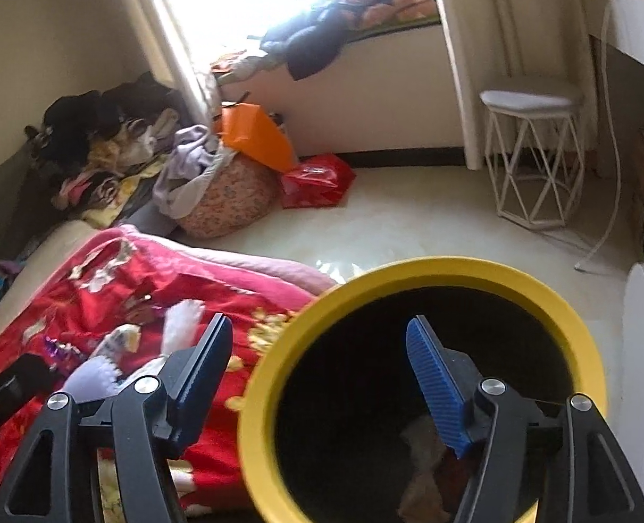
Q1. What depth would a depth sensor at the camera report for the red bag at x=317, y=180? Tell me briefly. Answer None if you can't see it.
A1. It's about 1.49 m away.

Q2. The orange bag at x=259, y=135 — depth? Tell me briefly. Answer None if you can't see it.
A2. 1.47 m from the camera.

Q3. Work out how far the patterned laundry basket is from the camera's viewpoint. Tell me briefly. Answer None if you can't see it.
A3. That's 1.49 m.

